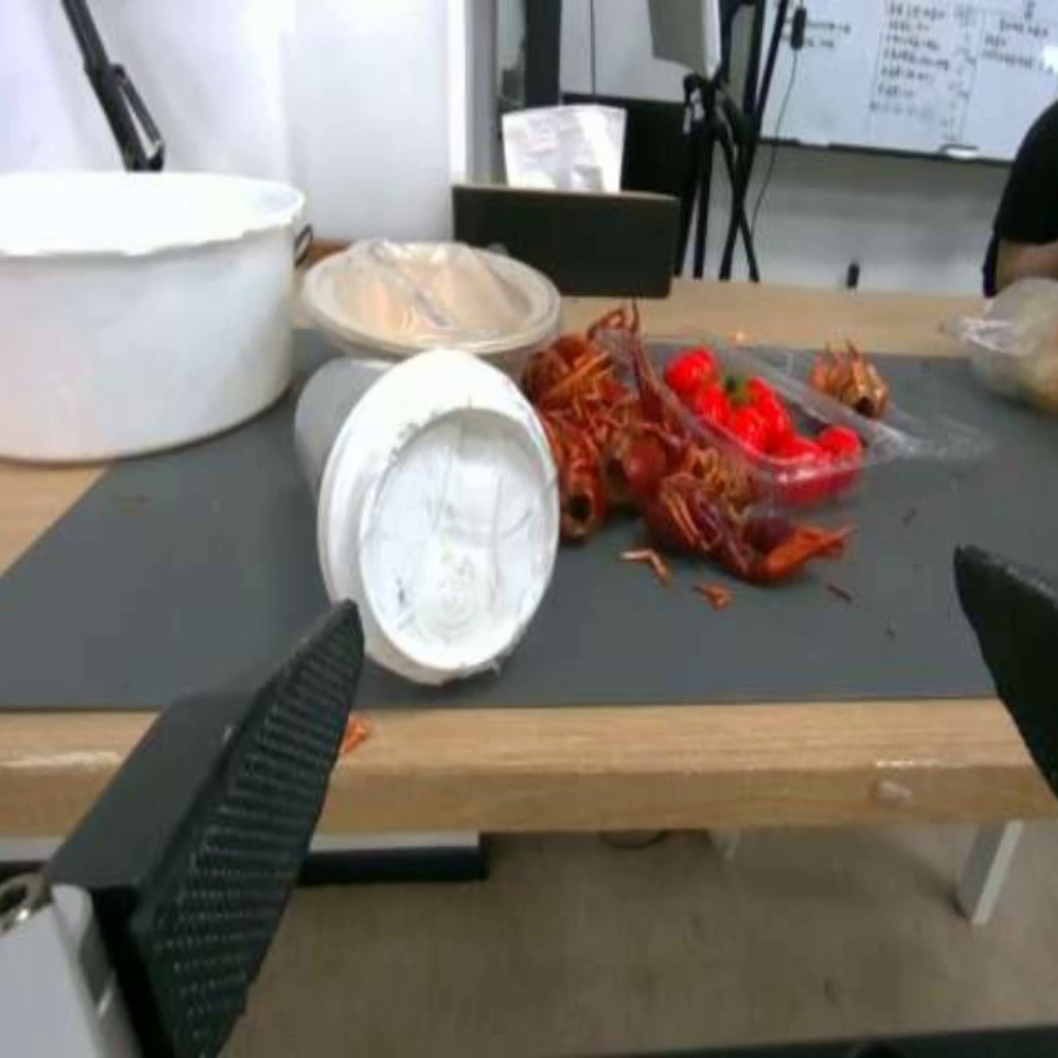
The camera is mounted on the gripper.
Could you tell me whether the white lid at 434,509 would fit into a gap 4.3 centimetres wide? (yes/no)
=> no
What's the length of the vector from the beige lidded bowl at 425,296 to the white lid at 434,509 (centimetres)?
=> 23 centimetres
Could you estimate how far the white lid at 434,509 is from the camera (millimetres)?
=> 273 millimetres
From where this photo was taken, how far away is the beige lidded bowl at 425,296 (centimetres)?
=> 47 centimetres
